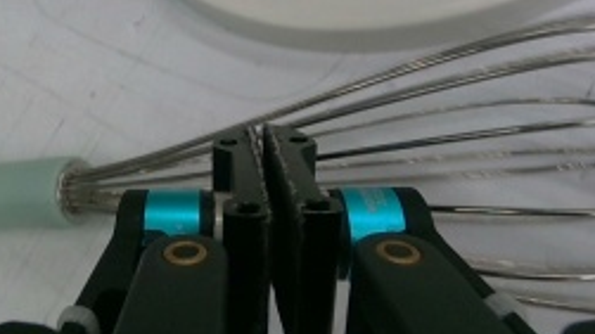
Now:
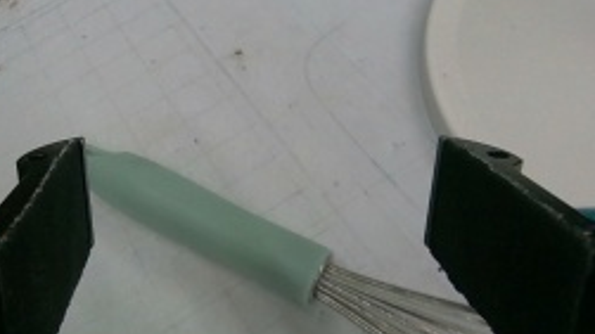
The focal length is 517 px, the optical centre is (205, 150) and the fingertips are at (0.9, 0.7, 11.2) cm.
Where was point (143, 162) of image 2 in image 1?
out of view
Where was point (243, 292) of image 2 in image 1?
[41, 248]
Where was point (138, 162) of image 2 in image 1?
out of view
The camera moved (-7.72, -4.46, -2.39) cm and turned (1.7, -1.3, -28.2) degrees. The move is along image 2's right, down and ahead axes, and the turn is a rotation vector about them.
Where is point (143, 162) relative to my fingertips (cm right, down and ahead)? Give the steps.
Match in image 1: out of view, so can't triangulate
Estimated depth: about 22.6 cm
Right of the camera = (x - centre x) * depth / focal length = (143 - 205) * 22.6 / 517 = -2.7 cm
Down from the camera = (y - centre y) * depth / focal length = (162 - 150) * 22.6 / 517 = 0.5 cm
From the fingertips = (right, down, depth) - fingertips = (-2.7, 0.5, 22.6) - (0.9, 0.7, 11.2) = (-3.6, -0.2, 11.4) cm
Would the fingertips close on that exact spot? no
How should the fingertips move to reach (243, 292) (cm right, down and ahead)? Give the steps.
Match in image 1: (41, 248)
Lens distortion: small
Corrected for the turn = (41, 248) rotated by (-1.7, 1.3, 28.2) degrees = (22, 176)
Parallax in x = 22 - 243 = -221 px
Pixels from centre = 22 - 205 = -183 px
Depth = (focal length * move right - pixels from centre * move ahead) / parallax = (517 * (-7.72) - (-183) * (-2.39)) / (-221) = (-3991.24 - 437.37) / (-221) = -4428.61 / (-221) = 20.0 cm
Right of the camera = (x - centre x) * depth / focal length = (243 - 205) * 20.0 / 517 = 1.5 cm
Down from the camera = (y - centre y) * depth / focal length = (292 - 150) * 20.0 / 517 = 5.5 cm
From the fingertips = (right, down, depth) - fingertips = (1.5, 5.5, 20.0) - (0.9, 0.7, 11.2) = (0.6, 4.8, 8.8) cm
Would the fingertips close on that exact spot? no
